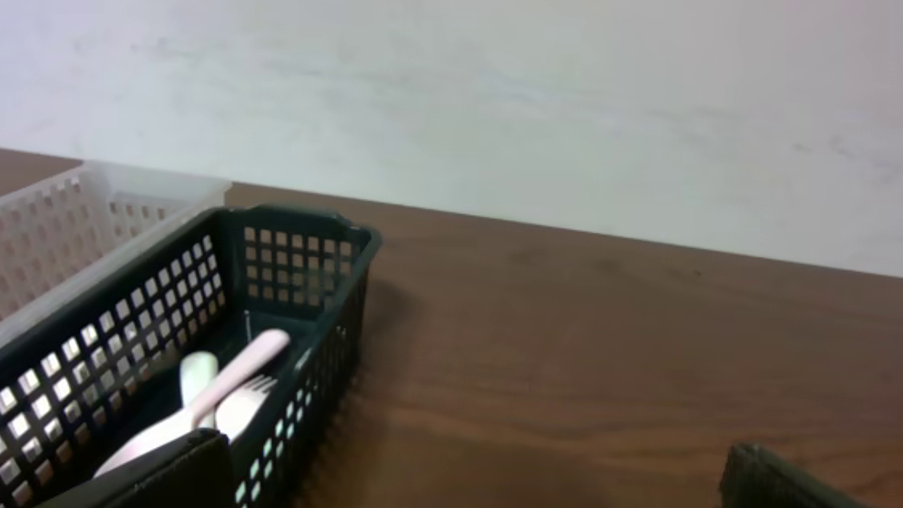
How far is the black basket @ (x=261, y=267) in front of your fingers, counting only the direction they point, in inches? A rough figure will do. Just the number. 11
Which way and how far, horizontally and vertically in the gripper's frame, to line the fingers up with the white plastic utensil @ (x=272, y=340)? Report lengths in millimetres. left: 144 and down: 116
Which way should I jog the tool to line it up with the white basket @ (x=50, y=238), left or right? left
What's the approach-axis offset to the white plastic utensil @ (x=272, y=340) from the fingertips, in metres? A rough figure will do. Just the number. 0.25
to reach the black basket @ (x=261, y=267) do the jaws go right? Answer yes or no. No
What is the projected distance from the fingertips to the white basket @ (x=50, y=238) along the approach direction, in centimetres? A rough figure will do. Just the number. 27
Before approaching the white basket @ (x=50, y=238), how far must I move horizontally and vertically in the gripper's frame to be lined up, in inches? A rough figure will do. left: 12 and down: 2
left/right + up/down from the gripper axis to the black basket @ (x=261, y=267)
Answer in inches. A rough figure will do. left: 6 and down: 3
